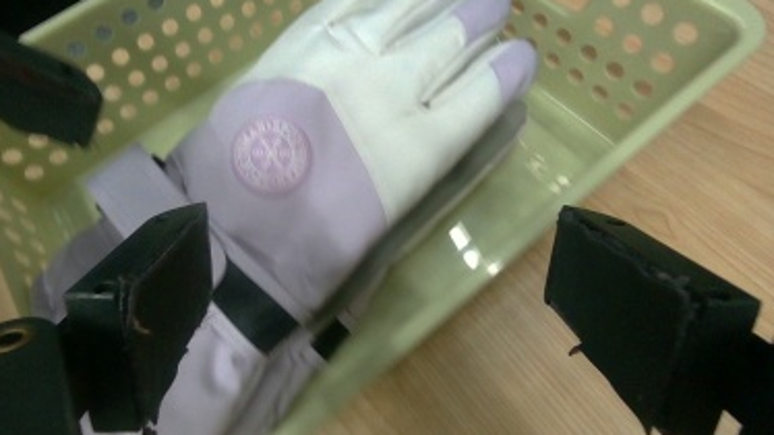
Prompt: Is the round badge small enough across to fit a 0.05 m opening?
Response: Yes.

